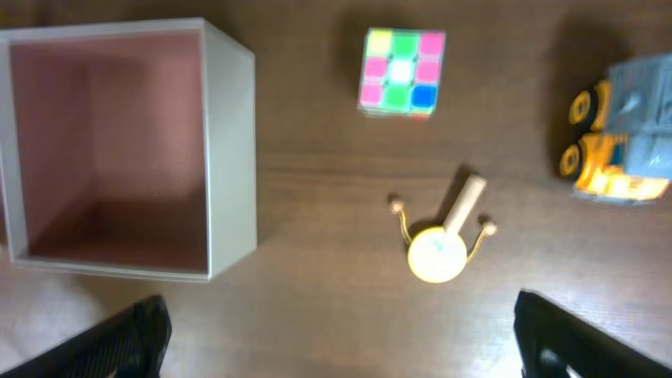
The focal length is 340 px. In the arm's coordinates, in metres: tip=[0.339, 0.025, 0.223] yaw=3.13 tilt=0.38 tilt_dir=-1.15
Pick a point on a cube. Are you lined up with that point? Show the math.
Cube: at (400, 79)
Spot straight below the gripper: (374, 204)
Offset right in the picture: about 0.020 m
Offset up in the picture: about 0.102 m
Picture right, in the arm's axes = (cos(yaw), sin(yaw)) = (cos(3.13), sin(3.13)) = (-1.000, 0.012)
Picture up, in the arm's axes = (-sin(yaw), cos(yaw)) = (-0.012, -1.000)
Move = offset right * picture right + offset up * picture up = 0.020 * (-1.000, 0.012) + 0.102 * (-0.012, -1.000) = (-0.021, -0.102) m
New position = tip + move = (0.339, 0.025) + (-0.021, -0.102) = (0.318, -0.077) m
Distance to move = sqrt((-0.021)^2 + (-0.102)^2) = 0.104 m
Lined up (within 0.02 m)? 0.104 >= 0.02, so no
